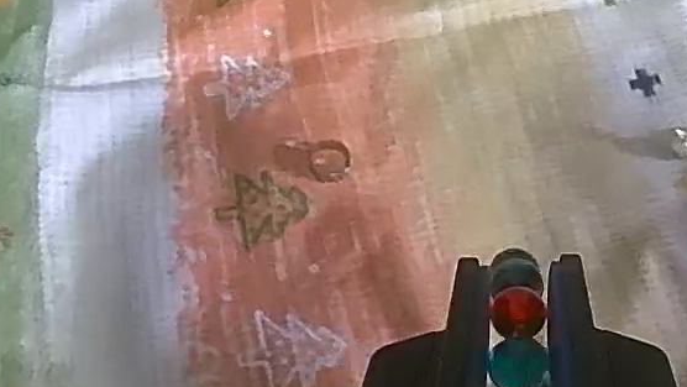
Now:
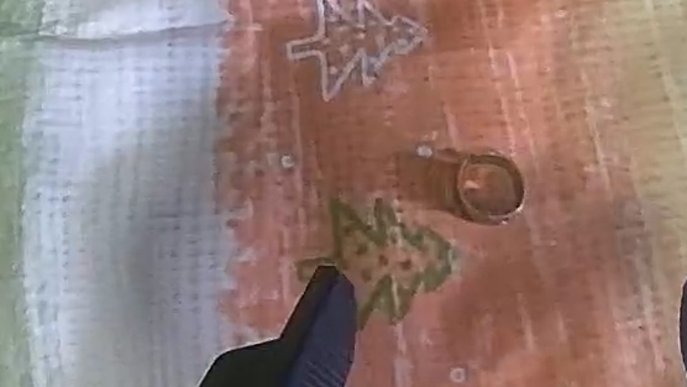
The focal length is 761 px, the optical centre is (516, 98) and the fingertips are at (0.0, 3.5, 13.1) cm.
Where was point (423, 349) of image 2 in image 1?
[292, 255]
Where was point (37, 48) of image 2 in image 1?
[43, 93]
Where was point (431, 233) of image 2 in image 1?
[296, 189]
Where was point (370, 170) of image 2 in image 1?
[257, 155]
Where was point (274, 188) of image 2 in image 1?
[200, 169]
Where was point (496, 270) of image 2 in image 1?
[336, 209]
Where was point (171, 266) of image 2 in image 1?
[137, 217]
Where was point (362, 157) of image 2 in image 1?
[253, 149]
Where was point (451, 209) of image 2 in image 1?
[307, 176]
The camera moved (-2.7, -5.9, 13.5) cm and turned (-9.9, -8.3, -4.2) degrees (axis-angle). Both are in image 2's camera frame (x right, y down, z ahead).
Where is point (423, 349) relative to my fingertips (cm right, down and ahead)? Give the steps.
In image 1: (292, 255)
Lens distortion: small
Corrected for the turn = (292, 255) rotated by (9.9, 8.3, 4.2) degrees = (405, 107)
Disparity in y = 107 - 349 = -242 px
Pixels from centre = 107 - 98 = 9 px
Depth = (focal length · move down - pixels from centre · move ahead) / disparity = (761 · (-5.9) - 9 · 13.5) / (-242) = (-4489.9 - 121.5) / (-242) = -4611.4 / (-242) = 19.1 cm
Right of the camera ≈ -2.4 cm
Down from the camera ≈ 6.5 cm
Offset = (right, down, depth) - fingertips = (-2.4, 6.5, 19.1) - (0.0, 3.5, 13.1) = (-2.4, 3.0, 6.0) cm
Between the fingers? no
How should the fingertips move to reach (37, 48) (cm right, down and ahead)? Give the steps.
In image 1: (43, 93)
Lens distortion: too large to triangulate
Estimated depth ≈ 21.0 cm
Right of the camera ≈ -15.4 cm
Down from the camera ≈ -1.6 cm
Offset = (right, down, depth) - fingertips = (-15.4, -1.6, 21.0) - (0.0, 3.5, 13.1) = (-15.4, -5.1, 7.9) cm
Between the fingers? no
